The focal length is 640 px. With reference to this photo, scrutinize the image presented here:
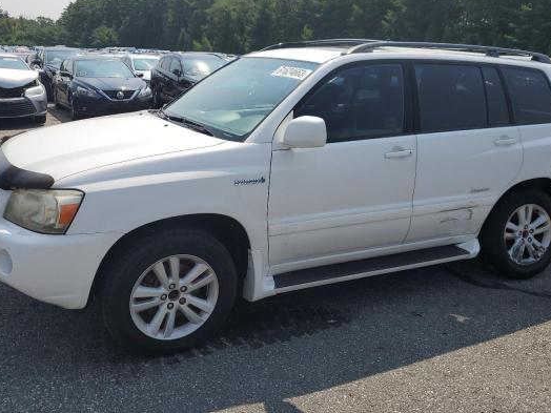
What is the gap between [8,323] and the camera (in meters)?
4.00

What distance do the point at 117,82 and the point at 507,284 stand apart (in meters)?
11.2

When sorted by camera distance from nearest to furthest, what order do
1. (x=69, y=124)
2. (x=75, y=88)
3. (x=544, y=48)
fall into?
1. (x=69, y=124)
2. (x=75, y=88)
3. (x=544, y=48)

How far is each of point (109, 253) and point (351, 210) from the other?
4.98 feet

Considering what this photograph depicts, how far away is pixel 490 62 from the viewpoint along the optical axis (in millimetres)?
4863

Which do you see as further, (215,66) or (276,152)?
(215,66)

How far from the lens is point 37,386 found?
3.33 meters

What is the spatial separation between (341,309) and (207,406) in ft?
4.88

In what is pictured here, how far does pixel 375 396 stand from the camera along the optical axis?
3381 millimetres

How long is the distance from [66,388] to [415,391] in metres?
1.83

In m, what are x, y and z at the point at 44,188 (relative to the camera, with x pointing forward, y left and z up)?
(3.34, 1.20, 0.09)

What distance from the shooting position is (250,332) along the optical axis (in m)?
4.06

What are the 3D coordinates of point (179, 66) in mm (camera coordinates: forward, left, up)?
(15378, 2311, 3361)

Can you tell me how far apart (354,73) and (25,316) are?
2.64 metres

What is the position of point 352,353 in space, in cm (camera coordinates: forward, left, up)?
(383, -46, -88)

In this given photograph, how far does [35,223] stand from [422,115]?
2.59 m

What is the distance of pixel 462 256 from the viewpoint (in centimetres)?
465

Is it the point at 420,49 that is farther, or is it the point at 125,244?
the point at 420,49

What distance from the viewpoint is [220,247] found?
3.67 m

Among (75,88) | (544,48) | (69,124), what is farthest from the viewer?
(544,48)

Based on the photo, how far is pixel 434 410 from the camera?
328 cm

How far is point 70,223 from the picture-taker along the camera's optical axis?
10.8 feet

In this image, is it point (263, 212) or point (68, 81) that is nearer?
point (263, 212)
